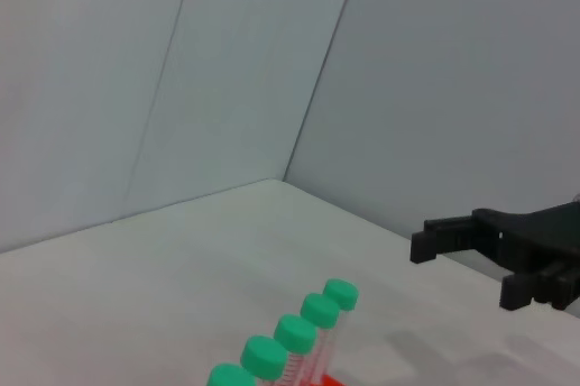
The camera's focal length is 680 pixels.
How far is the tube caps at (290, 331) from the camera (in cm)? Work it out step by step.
Actual size ≈ 2.2 cm
Opposite edges: (277, 325), (314, 344)
Apparent size = √((314 − 277)² + (344 − 325)²) = 42 px
Distance = focal length × actual size / apparent size = 680 × 2.2 / 42 = 35.6 cm
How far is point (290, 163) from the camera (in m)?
0.998
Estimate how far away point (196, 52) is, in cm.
68.3
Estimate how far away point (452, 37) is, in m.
0.863
